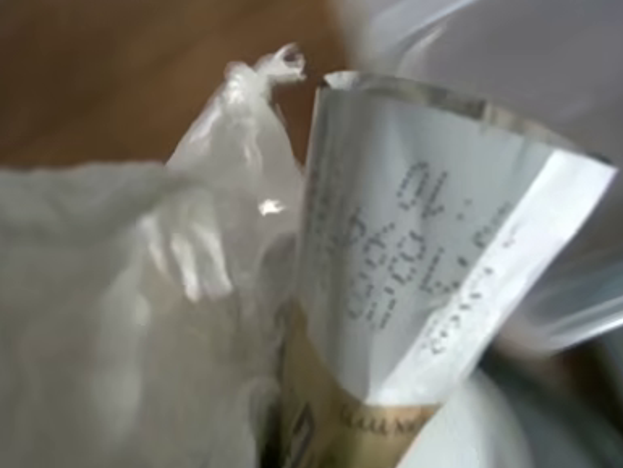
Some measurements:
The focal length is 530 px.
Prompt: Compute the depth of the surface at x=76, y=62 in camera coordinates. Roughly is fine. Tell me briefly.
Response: Looks like 0.36 meters.

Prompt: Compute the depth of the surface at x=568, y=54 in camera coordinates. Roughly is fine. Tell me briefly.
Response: Looks like 0.30 meters.

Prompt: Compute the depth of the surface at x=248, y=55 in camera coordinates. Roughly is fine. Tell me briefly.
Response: Looks like 0.34 meters.

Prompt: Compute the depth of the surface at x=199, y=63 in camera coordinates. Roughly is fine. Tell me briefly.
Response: Looks like 0.34 meters.

